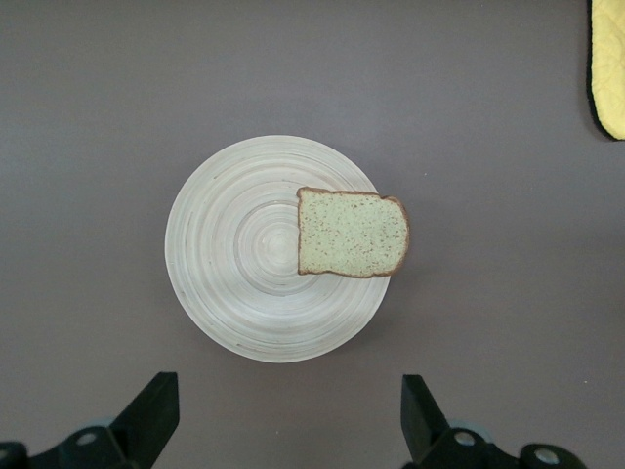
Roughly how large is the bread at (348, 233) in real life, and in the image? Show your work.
Real size ≈ 13.9 cm
Opposite edges: (299, 230), (408, 237)
Size in pixels = sqrt((408 - 299)^2 + (237 - 230)^2) = 109 px
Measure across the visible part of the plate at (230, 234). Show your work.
Real size ≈ 29.7 cm
Opposite edges: (259, 137), (289, 360)
Size in pixels = sqrt((289 - 259)^2 + (360 - 137)^2) = 225 px
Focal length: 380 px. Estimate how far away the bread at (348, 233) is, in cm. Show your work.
Distance from the camera = focal length * real size / size in pixels = 380 * 13.9 / 109 = 48.5 cm
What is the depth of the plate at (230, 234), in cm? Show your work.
Distance from the camera = focal length * real size / size in pixels = 380 * 29.7 / 225 = 50.2 cm
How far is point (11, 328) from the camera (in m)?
0.547
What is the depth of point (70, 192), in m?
0.524
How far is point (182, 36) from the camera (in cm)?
49.8
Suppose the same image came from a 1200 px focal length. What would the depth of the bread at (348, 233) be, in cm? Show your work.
Distance from the camera = focal length * real size / size in pixels = 1200 * 13.9 / 109 = 153.0 cm
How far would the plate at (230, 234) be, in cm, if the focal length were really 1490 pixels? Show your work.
Distance from the camera = focal length * real size / size in pixels = 1490 * 29.7 / 225 = 196.7 cm
